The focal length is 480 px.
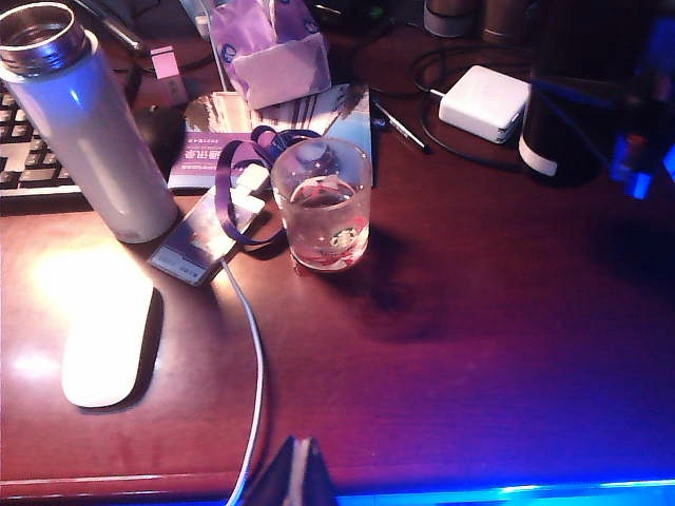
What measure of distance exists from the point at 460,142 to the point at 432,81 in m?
0.11

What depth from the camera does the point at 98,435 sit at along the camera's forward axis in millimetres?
350

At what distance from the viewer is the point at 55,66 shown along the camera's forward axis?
302mm

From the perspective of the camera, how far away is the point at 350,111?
1.719 ft

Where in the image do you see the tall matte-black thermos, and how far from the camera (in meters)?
(558, 94), 0.305 meters

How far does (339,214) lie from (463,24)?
388 mm

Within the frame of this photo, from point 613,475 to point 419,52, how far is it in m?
0.50

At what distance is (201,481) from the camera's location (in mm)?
333

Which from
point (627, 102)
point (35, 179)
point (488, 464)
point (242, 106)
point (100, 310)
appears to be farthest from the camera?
point (242, 106)

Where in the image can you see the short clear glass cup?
(323,205)

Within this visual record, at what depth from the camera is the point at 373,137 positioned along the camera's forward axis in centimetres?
52.1

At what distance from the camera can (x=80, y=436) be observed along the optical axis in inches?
13.78

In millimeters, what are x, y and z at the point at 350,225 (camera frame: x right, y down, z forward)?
(3, -23, 377)

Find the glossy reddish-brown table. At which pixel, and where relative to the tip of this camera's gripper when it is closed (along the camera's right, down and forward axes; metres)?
[474,369], offset (0.108, 0.051, 0.277)

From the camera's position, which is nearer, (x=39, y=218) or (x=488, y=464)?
(x=488, y=464)

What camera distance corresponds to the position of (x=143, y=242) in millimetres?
449

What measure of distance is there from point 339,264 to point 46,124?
23.7 centimetres

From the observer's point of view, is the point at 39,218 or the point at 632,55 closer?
the point at 632,55

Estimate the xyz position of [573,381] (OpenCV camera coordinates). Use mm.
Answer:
(172, 96, 365)

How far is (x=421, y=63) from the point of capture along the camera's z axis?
59.1 cm
